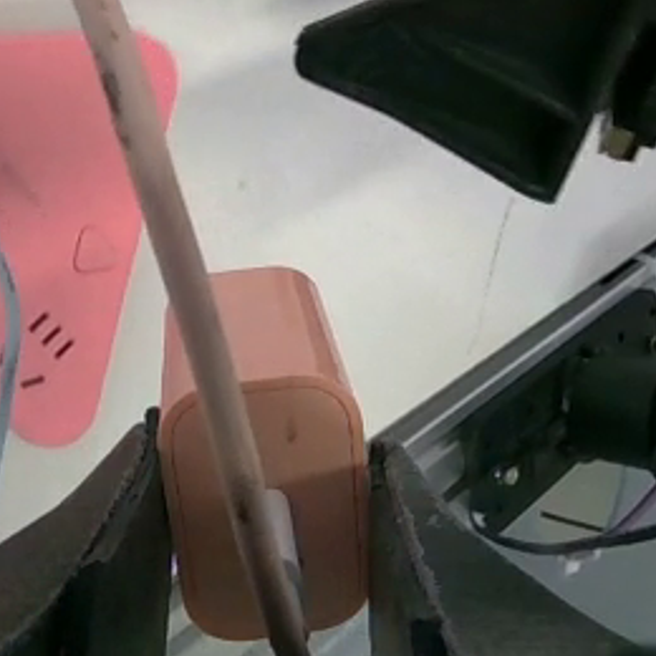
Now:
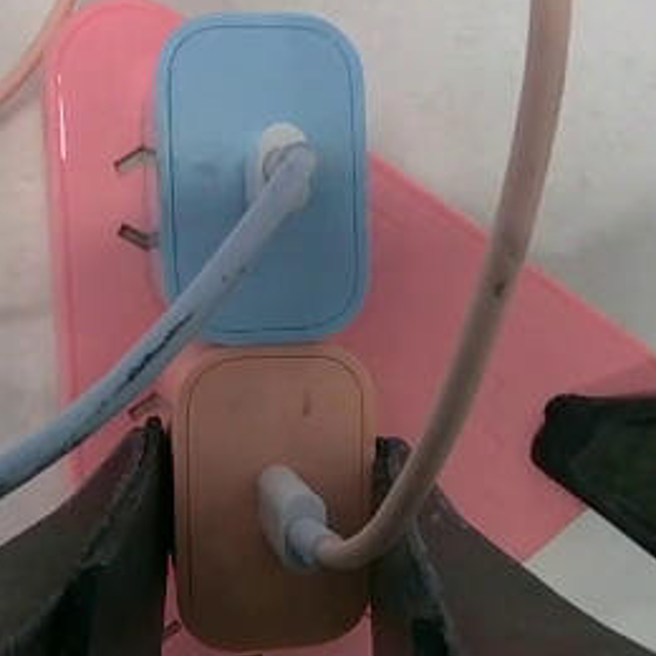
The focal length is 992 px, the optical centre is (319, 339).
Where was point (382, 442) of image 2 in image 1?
on the gripper
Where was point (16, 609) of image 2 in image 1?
on the gripper
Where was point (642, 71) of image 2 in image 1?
out of view
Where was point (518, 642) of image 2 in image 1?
on the gripper
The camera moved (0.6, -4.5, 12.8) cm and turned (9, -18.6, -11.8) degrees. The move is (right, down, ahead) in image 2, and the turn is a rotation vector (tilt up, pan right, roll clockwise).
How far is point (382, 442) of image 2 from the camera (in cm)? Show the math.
In image 1: it moves with the camera, so can't triangulate
Depth by eye: about 13.9 cm
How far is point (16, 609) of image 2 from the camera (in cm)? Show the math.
In image 1: it moves with the camera, so can't triangulate
Depth by eye: about 8.2 cm
